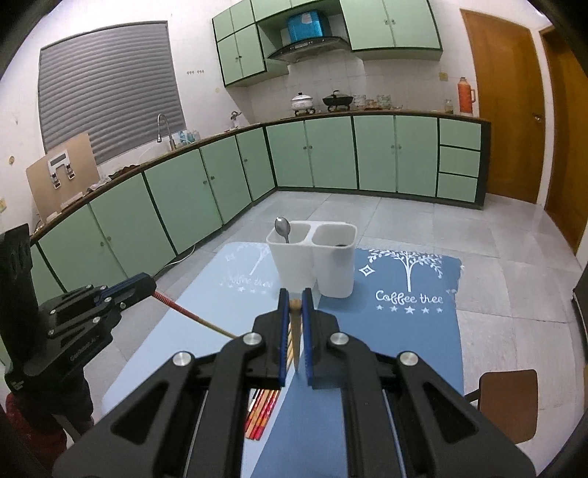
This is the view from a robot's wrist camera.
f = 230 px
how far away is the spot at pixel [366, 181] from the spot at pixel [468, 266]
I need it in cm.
I get 119.8 centimeters.

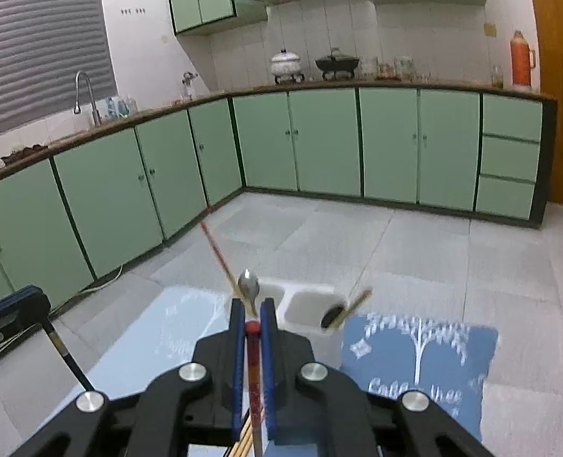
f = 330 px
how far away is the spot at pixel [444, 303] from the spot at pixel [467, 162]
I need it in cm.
I get 89.0 centimeters.

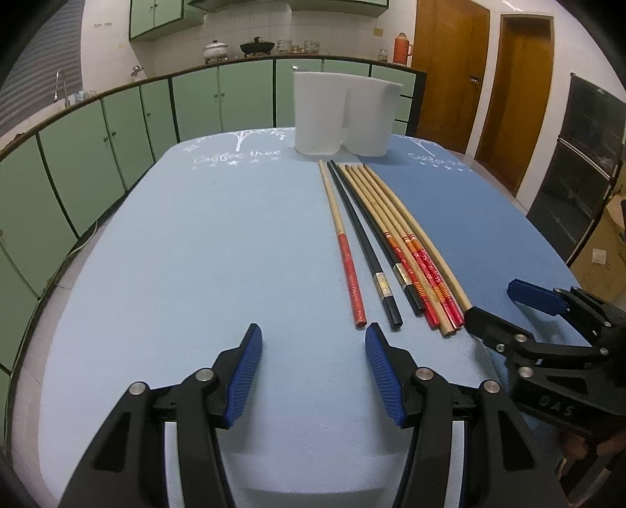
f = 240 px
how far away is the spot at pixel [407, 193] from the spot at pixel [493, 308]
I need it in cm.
I get 16.4 centimeters.

